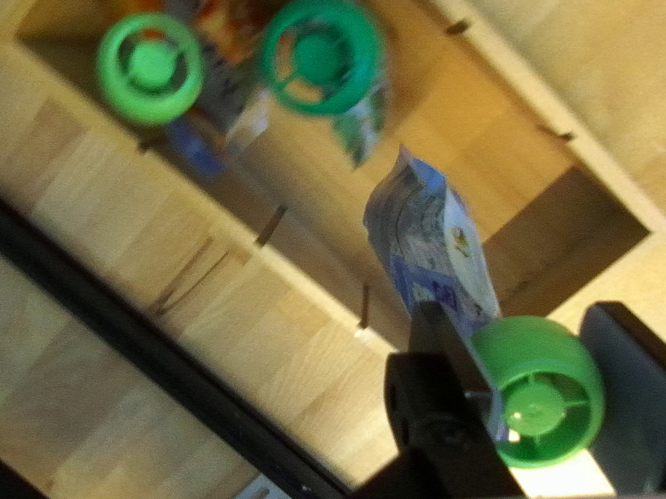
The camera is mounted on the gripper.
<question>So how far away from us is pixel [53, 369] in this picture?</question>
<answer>16.0 inches.</answer>
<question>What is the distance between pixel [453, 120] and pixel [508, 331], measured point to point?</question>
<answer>8.4 inches.</answer>
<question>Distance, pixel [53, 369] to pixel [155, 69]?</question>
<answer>10.7 inches.</answer>
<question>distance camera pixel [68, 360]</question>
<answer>15.9 inches.</answer>
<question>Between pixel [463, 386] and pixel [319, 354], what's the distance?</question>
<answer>10.6 inches.</answer>
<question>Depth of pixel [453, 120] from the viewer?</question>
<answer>13.6 inches.</answer>
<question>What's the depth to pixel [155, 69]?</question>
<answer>7.9 inches.</answer>
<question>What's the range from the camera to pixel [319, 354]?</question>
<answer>15.4 inches.</answer>
